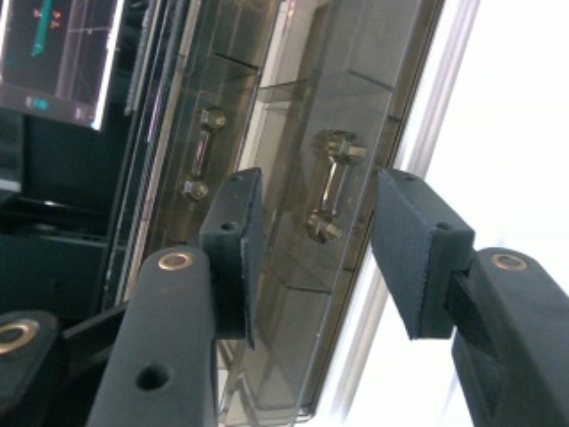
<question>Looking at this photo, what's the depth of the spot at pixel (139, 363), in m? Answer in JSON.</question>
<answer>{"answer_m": 0.05}</answer>
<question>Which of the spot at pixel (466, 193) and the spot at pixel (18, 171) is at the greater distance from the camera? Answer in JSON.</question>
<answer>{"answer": "spot at pixel (18, 171)"}</answer>
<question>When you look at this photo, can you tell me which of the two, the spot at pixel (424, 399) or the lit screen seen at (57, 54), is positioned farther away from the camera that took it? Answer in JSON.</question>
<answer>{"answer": "lit screen seen at (57, 54)"}</answer>
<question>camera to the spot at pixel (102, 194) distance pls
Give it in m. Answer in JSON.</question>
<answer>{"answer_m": 1.54}</answer>
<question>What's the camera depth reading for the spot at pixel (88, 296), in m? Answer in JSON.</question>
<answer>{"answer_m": 1.20}</answer>
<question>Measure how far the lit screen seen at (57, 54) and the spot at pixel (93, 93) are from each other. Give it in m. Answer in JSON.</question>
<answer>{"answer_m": 0.16}</answer>
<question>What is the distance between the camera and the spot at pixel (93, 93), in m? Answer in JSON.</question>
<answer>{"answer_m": 1.33}</answer>
